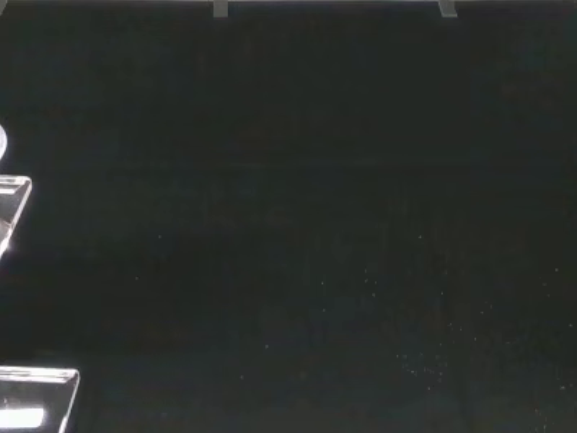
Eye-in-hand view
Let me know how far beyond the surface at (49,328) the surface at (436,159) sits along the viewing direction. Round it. ~0.16 metres
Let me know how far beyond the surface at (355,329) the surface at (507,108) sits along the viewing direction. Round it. ~0.22 metres
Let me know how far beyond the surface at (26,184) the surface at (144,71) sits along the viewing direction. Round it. ~0.43 metres
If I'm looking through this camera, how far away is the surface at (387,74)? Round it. ~0.91 metres
